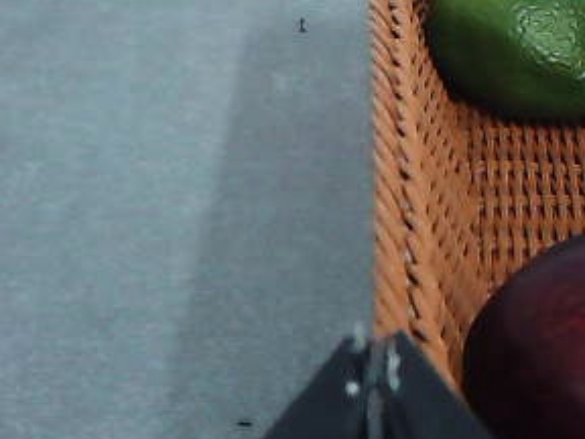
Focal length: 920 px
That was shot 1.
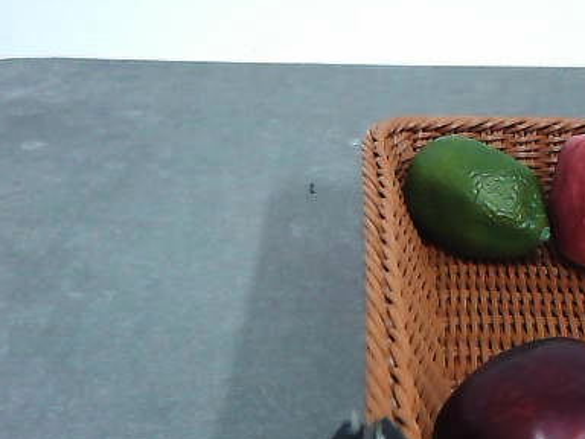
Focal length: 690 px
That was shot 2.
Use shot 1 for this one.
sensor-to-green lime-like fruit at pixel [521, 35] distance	33.5 cm.
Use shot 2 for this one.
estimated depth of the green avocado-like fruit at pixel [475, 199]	34.0 cm.
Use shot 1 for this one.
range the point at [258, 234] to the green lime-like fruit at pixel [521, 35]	12.2 cm.
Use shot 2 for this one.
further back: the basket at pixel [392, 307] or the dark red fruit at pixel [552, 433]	The basket.
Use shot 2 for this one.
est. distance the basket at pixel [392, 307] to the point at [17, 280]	22.9 cm.
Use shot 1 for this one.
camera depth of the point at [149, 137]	38.5 cm.
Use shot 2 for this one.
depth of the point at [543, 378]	19.7 cm.
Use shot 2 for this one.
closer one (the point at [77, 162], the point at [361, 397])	The point at [361, 397].
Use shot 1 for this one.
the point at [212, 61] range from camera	43.5 cm.
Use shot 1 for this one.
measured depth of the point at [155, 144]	38.1 cm.
